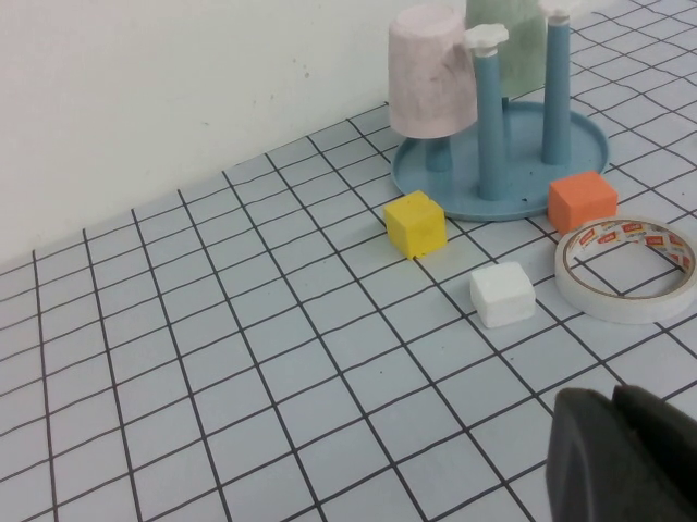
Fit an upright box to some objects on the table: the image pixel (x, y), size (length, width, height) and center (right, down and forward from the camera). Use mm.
1. white cube: [502, 294], [38, 31, 28], [103, 26, 447] mm

